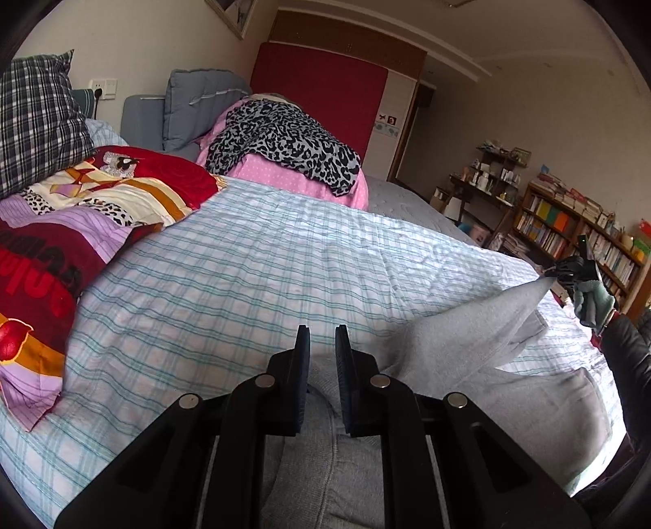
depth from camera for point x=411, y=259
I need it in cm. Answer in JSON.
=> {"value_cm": 59.5}
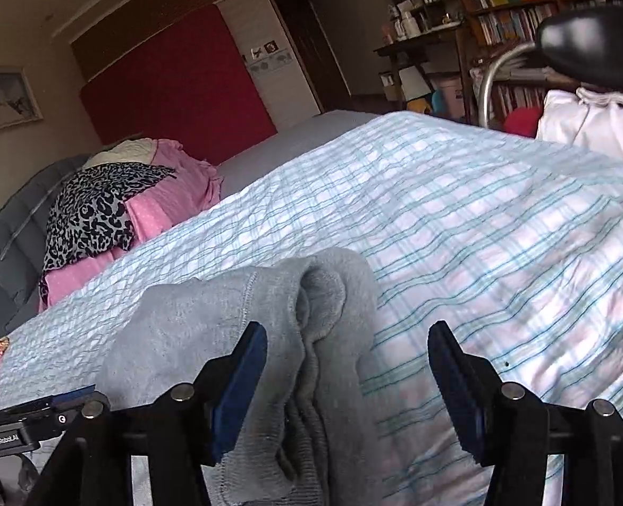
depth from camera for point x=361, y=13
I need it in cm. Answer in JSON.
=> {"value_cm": 314.8}
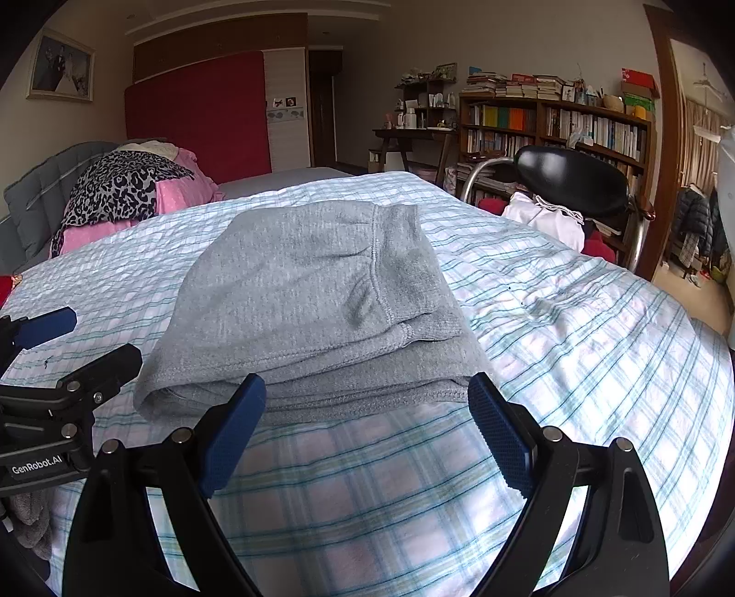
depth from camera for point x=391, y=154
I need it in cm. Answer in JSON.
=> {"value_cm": 309.1}
